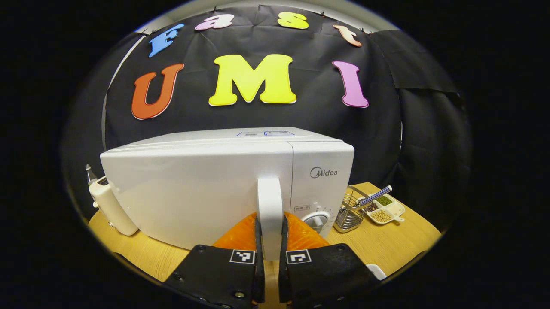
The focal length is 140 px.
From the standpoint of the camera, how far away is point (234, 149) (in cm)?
10.9

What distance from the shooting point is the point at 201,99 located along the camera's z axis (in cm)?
42.6

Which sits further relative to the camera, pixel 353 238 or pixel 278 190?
pixel 353 238

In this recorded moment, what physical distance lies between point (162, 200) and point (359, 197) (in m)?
0.411

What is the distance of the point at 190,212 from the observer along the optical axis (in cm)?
11.8

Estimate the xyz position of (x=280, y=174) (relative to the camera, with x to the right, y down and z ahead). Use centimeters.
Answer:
(0.6, 1.8, 11.6)

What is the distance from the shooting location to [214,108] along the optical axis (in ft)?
1.463

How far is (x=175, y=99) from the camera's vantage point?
1.296 feet

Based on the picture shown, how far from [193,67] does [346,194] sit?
75.9cm

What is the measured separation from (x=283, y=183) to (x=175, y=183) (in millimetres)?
106

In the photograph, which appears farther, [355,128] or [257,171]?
[355,128]

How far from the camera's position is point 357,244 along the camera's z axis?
19.1cm

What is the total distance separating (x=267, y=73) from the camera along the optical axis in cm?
45.2

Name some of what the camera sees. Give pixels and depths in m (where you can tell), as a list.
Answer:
- round dial [316, 221]: 0.132 m
- white microwave oven [224, 180]: 0.112 m
- wire basket [349, 212]
- wooden table [395, 240]

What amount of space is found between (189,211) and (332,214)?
0.165m

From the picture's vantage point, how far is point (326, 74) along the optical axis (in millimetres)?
481

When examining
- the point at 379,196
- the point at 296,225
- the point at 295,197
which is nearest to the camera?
the point at 296,225

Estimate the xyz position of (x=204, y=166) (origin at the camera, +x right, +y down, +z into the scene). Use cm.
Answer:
(-6.0, 1.0, 10.7)
